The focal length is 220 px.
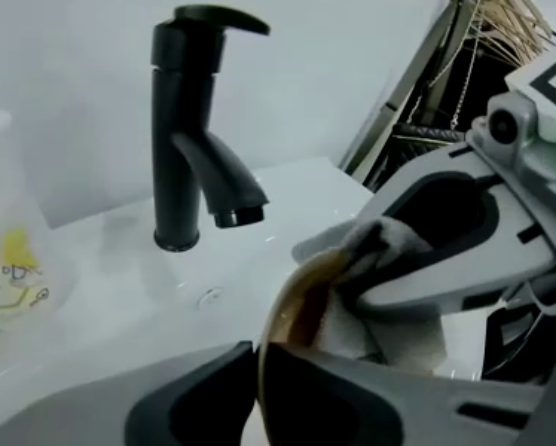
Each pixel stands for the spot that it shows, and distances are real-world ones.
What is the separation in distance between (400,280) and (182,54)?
0.159 meters

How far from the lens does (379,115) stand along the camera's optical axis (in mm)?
502

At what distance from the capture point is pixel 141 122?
19.7 cm

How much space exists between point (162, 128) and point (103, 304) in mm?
144

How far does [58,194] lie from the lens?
0.550ft

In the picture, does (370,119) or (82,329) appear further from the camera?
(370,119)

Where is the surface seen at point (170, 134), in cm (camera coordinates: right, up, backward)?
(-6.7, 5.7, -12.8)

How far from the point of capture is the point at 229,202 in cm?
9.2

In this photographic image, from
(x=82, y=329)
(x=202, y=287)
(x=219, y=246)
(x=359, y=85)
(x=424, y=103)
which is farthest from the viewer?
(x=424, y=103)

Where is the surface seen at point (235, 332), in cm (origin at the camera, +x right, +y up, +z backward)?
(-3.5, -9.4, -17.7)

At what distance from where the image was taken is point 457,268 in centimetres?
8.5

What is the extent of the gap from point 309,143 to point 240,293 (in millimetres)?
322

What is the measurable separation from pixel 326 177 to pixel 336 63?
0.199 metres

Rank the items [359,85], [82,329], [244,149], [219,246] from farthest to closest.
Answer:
[359,85] → [244,149] → [219,246] → [82,329]

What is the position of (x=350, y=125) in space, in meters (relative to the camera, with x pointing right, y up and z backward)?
(0.162, 0.216, -0.473)

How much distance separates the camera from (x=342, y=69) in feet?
1.138

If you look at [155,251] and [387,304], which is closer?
[387,304]

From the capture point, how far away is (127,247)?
0.183 meters

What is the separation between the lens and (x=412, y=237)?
10.4cm

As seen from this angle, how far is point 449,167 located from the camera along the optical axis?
114 mm

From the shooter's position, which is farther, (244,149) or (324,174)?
(324,174)

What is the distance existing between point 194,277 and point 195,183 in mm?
86

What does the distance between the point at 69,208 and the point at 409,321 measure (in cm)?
31.0
